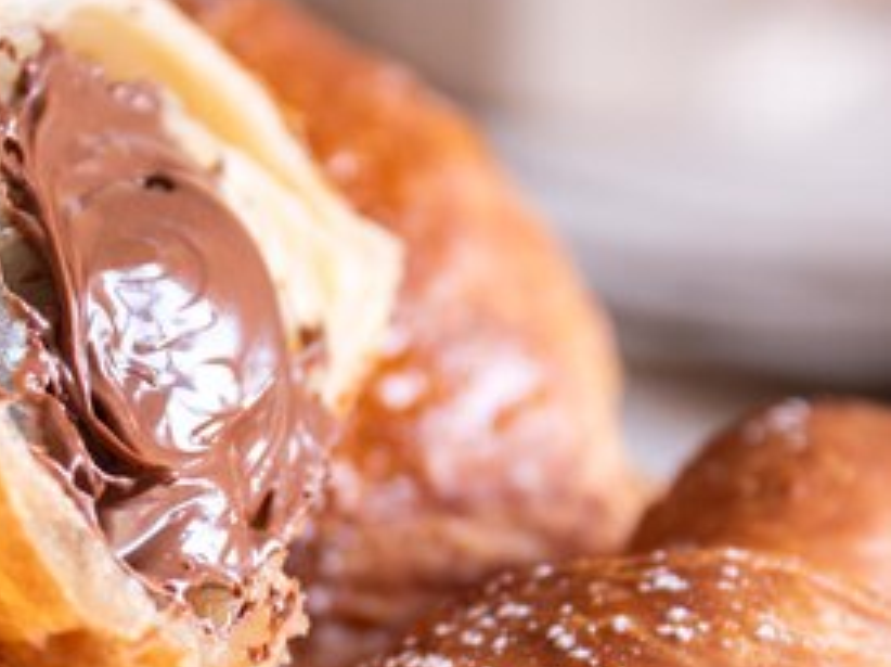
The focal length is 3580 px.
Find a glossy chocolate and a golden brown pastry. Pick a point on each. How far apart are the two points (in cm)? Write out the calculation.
Glossy chocolate: pixel (151, 333), depth ≈ 29.5 cm
Golden brown pastry: pixel (450, 356), depth ≈ 37.2 cm
Difference across the image ≈ 3.0 cm
Depth difference = 37.2 - 29.5 = 7.7 cm
Distance = √(difference across the image² + depth difference²) = √(3.0² + 7.7²) = 8.3 cm
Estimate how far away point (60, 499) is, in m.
0.283
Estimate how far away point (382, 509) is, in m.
0.363
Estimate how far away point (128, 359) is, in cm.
29.3
